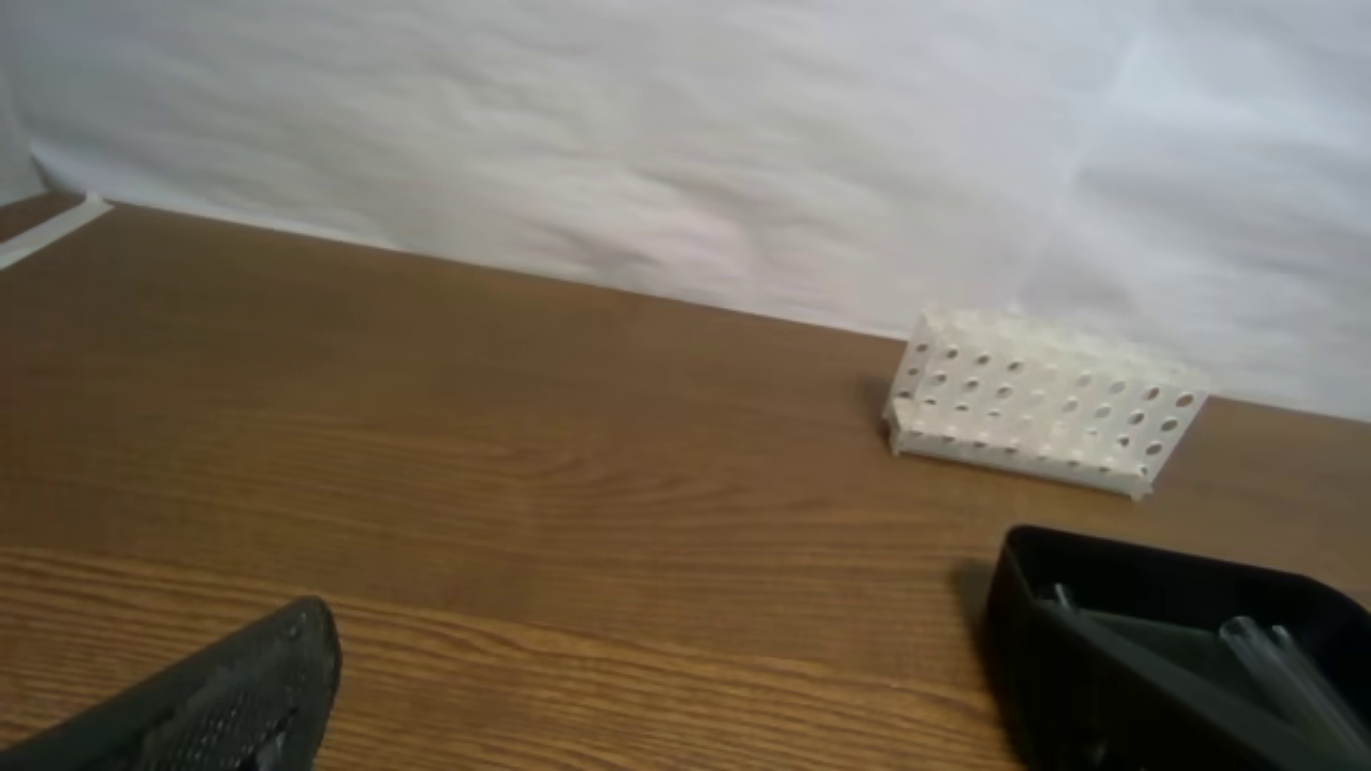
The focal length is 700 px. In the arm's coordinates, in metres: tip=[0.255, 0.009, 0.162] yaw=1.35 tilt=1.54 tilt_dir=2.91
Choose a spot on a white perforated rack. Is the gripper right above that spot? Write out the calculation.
White perforated rack: at (1025, 397)
Going straight down, the gripper lands: below the image
Error right in the image ≈ 0.237 m
Error up in the image ≈ 0.347 m
Image right, in the arm's axes = (cos(yaw), sin(yaw)) = (cos(1.35), sin(1.35)) = (0.219, 0.976)
Image up, in the arm's axes = (-sin(yaw), cos(yaw)) = (-0.976, 0.219)
Move = error right × image right + error up × image up = 0.237 × (0.219, 0.976) + 0.347 × (-0.976, 0.219) = (-0.287, 0.307) m
Goal = tip + move = (0.255, 0.009) + (-0.287, 0.307) = (-0.032, 0.316) m
Length of the move = √((-0.287)² + 0.307²) = 0.420 m
Lined up (within 0.02 m)? 0.420 ≥ 0.02, so no
